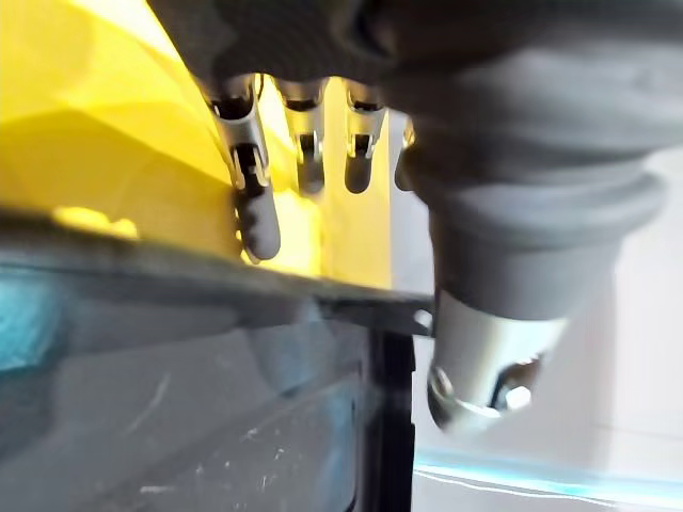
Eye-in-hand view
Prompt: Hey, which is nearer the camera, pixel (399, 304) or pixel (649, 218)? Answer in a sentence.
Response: Of pixel (399, 304) and pixel (649, 218), nearest the camera position is pixel (649, 218).

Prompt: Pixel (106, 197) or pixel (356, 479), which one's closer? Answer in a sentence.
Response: Between pixel (356, 479) and pixel (106, 197), the one that comes first in depth is pixel (106, 197).

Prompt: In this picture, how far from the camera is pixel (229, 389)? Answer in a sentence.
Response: In this image, the depth of pixel (229, 389) is roughly 5.4 inches.

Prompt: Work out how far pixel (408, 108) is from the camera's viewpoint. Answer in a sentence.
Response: In this image, the depth of pixel (408, 108) is roughly 2.2 inches.

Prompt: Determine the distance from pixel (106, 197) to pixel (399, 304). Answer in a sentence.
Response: The estimated distance from pixel (399, 304) to pixel (106, 197) is 3.9 inches.

